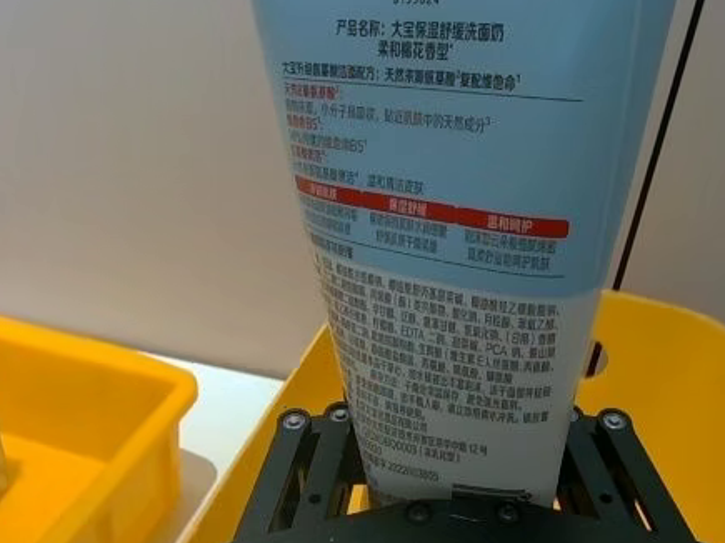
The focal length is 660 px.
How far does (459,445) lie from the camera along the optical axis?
0.12m

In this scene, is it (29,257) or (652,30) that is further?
(29,257)

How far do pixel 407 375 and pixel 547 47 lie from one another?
6.4 centimetres

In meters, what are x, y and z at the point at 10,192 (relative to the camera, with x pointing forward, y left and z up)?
(0.432, 0.225, 0.051)

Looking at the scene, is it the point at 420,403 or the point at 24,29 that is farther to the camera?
the point at 24,29

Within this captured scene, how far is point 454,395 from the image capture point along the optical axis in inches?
4.78

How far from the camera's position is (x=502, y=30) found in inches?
3.42

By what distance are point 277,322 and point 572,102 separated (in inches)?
14.26

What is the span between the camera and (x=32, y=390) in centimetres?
36.2

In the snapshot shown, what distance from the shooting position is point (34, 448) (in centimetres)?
37.6

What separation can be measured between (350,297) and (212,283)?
32.4 cm

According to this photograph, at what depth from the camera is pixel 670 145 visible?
33.0 cm

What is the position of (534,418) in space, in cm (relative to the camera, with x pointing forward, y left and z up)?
(12.1, -3.2, -2.7)

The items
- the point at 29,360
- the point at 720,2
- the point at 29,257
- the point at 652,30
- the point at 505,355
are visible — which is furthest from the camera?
the point at 29,257

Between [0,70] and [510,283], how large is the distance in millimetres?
390

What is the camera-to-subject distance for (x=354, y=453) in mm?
149

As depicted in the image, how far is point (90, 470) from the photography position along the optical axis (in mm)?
366

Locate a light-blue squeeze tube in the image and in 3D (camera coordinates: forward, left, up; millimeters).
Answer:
[449, 137], at (98, -13, 20)
